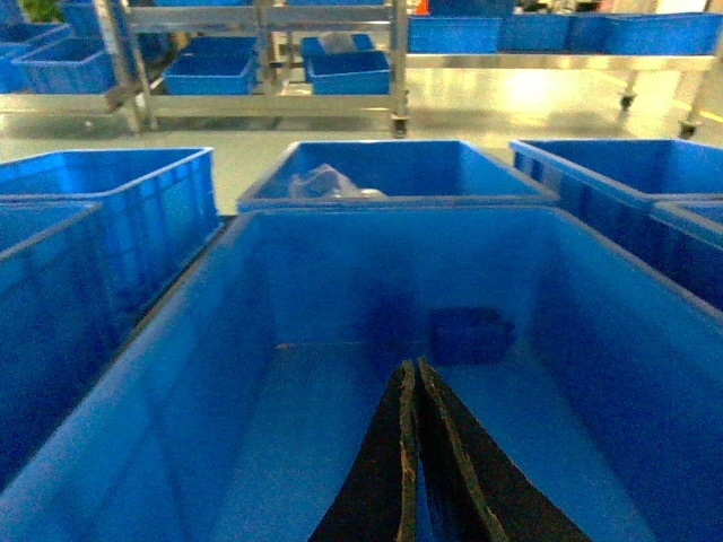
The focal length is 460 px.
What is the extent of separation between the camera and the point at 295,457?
38.0cm

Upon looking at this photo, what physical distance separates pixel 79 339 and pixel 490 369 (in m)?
0.42

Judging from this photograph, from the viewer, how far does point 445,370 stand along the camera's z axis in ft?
1.56

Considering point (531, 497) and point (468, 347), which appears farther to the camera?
point (468, 347)

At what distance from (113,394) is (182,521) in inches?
4.15

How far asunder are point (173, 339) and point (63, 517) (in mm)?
109

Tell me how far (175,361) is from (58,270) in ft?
0.83

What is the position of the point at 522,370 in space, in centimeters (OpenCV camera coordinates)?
(15.7, 9.6, 47.2)

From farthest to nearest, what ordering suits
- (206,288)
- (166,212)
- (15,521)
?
1. (166,212)
2. (206,288)
3. (15,521)

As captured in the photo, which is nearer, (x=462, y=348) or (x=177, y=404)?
(x=177, y=404)

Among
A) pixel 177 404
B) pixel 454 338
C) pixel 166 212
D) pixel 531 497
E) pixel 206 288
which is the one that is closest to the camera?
pixel 531 497

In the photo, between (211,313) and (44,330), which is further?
(44,330)

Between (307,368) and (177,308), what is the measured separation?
22.9 cm

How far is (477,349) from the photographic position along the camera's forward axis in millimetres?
475

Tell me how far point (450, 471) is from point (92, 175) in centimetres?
105.2

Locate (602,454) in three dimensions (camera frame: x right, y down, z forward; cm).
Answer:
(19.0, 14.6, 37.2)

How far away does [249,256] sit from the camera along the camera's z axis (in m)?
0.42

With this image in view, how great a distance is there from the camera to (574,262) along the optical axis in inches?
16.20

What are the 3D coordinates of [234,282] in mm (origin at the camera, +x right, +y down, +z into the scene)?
(-114, 3, 378)

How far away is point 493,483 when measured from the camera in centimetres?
6.8

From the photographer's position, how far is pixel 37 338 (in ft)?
1.30

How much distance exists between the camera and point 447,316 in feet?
1.62

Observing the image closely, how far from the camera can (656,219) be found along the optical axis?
1.535 ft
